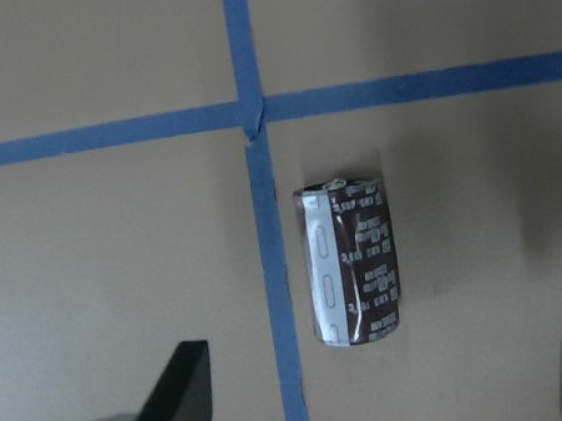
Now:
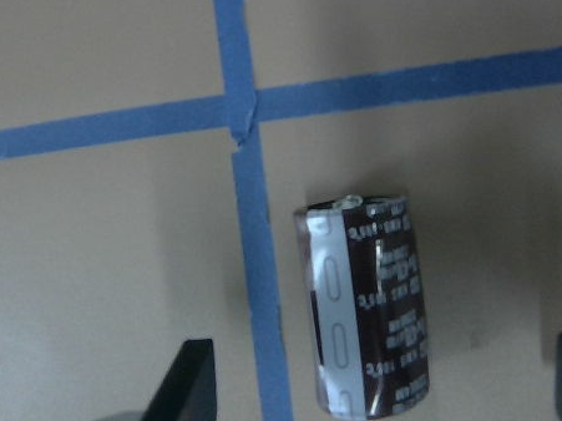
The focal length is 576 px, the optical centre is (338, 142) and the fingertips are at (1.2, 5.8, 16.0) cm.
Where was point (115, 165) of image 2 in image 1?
[152, 157]
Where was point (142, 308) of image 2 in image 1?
[178, 270]
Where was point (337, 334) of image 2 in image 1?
[326, 283]
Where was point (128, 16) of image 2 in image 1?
[159, 40]
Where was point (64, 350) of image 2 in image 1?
[118, 304]
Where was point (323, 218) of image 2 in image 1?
[314, 197]
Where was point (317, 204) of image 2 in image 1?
[310, 186]
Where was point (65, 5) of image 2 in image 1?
[109, 32]
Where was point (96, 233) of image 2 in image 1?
[139, 212]
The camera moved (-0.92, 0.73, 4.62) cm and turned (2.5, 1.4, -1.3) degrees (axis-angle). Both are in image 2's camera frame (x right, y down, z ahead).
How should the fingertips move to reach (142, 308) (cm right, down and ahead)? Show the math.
Match in image 1: (178, 270)
Lens distortion: small
Corrected for the turn = (178, 270) rotated by (-2.5, -1.4, 1.3) degrees = (158, 294)
Shift in x = 158 - 142 = 16 px
Pixels from centre = 158 - 338 = -180 px
Depth = (focal length · move right - pixels from centre · move ahead) / shift = (576 · (-0.92) - (-180) · 4.62) / 16 = (-529.92 - (-831.6)) / 16 = 301.68 / 16 = 18.9 cm
Right of the camera = (x - centre x) · depth / focal length = (142 - 338) · 18.9 / 576 = -6.4 cm
Down from the camera = (y - centre y) · depth / focal length = (308 - 142) · 18.9 / 576 = 5.4 cm
Offset = (right, down, depth) - fingertips = (-6.4, 5.4, 18.9) - (1.2, 5.8, 16.0) = (-7.6, -0.4, 2.9) cm
If I closed now, would that point be between the fingertips? no
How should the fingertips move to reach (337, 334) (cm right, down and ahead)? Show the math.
Match in image 1: (326, 283)
Lens distortion: small
Corrected for the turn = (326, 283) rotated by (-2.5, -1.4, 1.3) degrees = (308, 310)
Shift in x = 308 - 337 = -29 px
Pixels from centre = 308 - 338 = -30 px
Depth = (focal length · move right - pixels from centre · move ahead) / shift = (576 · (-0.92) - (-30) · 4.62) / (-29) = (-529.92 - (-138.6)) / (-29) = -391.32 / (-29) = 13.5 cm
Right of the camera = (x - centre x) · depth / focal length = (337 - 338) · 13.5 / 576 = 0.0 cm
Down from the camera = (y - centre y) · depth / focal length = (334 - 142) · 13.5 / 576 = 4.5 cm
Offset = (right, down, depth) - fingertips = (0.0, 4.5, 13.5) - (1.2, 5.8, 16.0) = (-1.2, -1.3, -2.5) cm
If I closed now, would that point be between the fingertips? maybe
